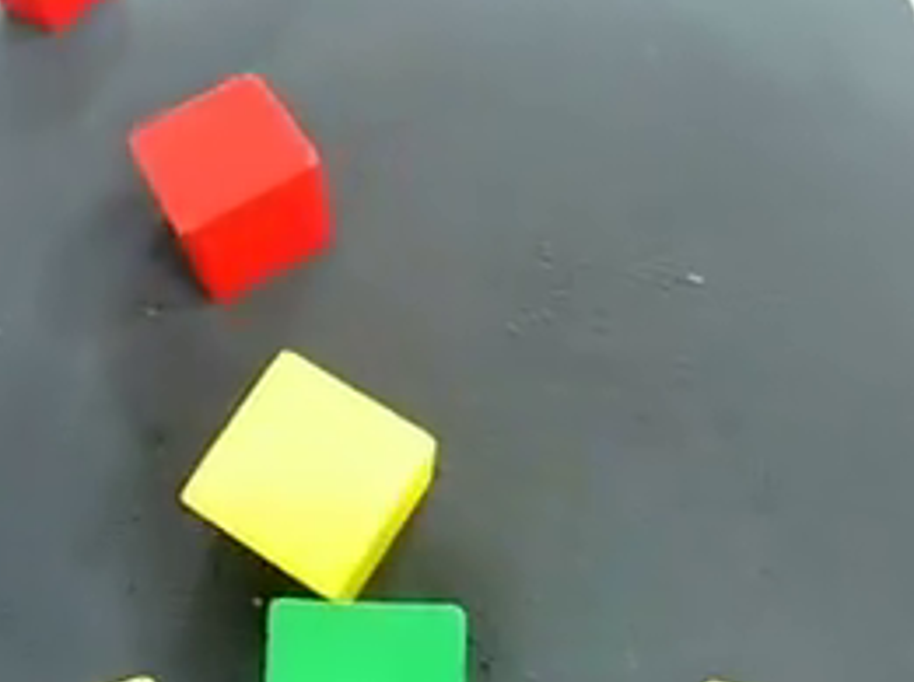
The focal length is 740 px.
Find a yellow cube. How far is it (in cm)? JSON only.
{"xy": [309, 477], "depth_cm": 11.4}
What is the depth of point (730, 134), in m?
0.175
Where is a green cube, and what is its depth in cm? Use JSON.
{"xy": [365, 673], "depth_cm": 10.6}
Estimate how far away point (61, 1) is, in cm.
17.2
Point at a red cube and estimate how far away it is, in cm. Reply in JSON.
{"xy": [232, 166], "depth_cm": 13.0}
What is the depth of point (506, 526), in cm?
14.3
